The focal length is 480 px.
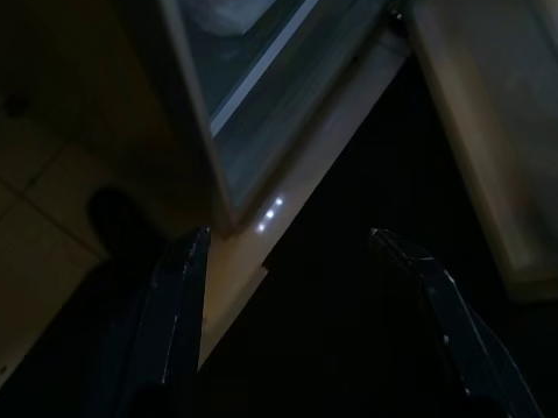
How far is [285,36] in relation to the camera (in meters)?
0.527

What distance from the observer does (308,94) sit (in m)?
0.775

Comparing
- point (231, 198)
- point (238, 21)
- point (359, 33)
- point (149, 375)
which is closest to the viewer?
point (149, 375)

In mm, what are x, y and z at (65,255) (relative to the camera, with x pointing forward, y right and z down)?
(790, -360, 79)

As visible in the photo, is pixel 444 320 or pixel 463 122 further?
pixel 463 122

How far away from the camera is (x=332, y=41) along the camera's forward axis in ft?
2.547

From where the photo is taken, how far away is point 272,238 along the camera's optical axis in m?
0.806

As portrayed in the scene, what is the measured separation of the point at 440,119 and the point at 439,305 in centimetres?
82.2

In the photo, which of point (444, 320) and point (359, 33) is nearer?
point (444, 320)

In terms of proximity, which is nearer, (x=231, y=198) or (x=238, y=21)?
(x=238, y=21)

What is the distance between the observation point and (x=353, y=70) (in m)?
0.906

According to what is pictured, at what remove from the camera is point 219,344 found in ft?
2.475

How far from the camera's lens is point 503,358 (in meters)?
0.077

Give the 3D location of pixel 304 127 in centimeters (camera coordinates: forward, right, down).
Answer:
(82.6, 4.3, -14.2)

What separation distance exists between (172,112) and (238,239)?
0.434 meters

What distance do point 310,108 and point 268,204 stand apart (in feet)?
0.578

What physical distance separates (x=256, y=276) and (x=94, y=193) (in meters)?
0.307

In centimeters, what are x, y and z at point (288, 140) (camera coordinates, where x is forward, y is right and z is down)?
(77.1, 1.4, -11.2)

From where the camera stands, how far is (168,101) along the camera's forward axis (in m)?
0.373

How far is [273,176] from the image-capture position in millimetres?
836

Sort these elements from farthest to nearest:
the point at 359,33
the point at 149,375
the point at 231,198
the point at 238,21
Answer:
1. the point at 359,33
2. the point at 231,198
3. the point at 238,21
4. the point at 149,375

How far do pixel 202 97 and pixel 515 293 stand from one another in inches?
23.94

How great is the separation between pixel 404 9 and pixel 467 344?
93.0 centimetres
